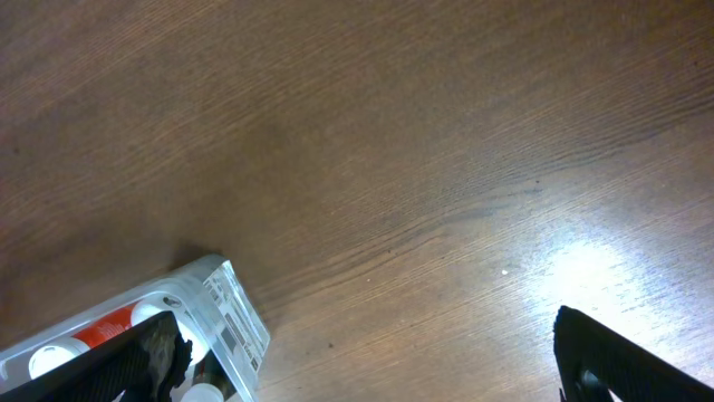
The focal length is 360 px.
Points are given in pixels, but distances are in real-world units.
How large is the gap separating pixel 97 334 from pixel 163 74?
0.717 ft

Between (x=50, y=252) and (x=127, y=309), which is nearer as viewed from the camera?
(x=127, y=309)

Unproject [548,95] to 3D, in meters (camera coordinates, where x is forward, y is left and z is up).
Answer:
(0.318, -0.172, 0.092)

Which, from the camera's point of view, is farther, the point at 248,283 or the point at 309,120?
the point at 248,283

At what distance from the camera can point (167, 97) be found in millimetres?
326

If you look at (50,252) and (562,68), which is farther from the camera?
(50,252)

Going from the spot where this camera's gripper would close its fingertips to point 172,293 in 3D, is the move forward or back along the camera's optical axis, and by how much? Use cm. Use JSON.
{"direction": "forward", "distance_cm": 15.9}

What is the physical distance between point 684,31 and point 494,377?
0.361 m

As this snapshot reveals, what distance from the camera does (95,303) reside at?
367mm

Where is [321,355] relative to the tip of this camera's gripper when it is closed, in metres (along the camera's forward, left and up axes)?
(0.278, 0.033, -0.126)

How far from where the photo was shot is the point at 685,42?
12.09 inches

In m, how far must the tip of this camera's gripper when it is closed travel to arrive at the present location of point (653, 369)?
0.062

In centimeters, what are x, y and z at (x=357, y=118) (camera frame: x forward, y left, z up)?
(32.5, -0.3, 7.3)

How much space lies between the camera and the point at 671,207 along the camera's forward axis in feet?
1.098

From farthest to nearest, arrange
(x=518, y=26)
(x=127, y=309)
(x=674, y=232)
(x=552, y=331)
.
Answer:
(x=674, y=232) > (x=518, y=26) > (x=127, y=309) > (x=552, y=331)

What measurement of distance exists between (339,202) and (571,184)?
21.6 centimetres

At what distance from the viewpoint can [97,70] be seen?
1.059 ft

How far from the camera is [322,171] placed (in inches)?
13.20

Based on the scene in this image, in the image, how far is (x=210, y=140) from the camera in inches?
13.07

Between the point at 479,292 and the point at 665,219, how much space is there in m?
0.186

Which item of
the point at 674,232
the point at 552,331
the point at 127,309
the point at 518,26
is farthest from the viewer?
the point at 674,232

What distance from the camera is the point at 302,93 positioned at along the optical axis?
322mm

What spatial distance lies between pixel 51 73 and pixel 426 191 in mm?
357

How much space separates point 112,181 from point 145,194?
3.4cm

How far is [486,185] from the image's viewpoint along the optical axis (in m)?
0.335

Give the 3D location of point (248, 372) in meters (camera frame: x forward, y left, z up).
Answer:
(0.288, 0.084, -0.138)

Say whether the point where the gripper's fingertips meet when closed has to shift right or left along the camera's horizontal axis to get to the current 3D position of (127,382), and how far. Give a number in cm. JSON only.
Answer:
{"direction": "left", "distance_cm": 4.5}
